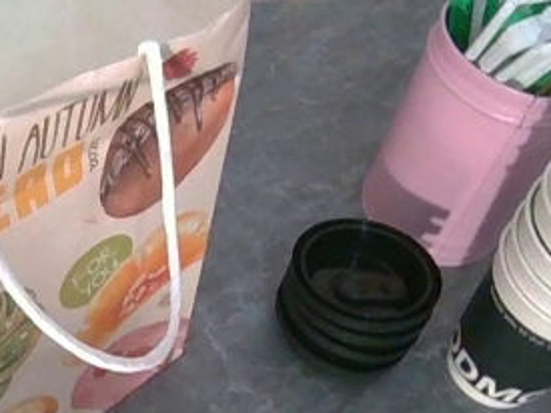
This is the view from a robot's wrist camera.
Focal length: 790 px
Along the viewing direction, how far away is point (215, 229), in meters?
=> 0.551 meters
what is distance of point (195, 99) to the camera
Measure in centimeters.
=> 30.2 centimeters
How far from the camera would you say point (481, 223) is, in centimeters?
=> 54.2 centimeters
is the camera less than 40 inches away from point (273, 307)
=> yes
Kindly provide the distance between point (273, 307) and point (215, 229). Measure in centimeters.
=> 7.3 centimeters
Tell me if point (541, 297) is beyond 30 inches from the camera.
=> no
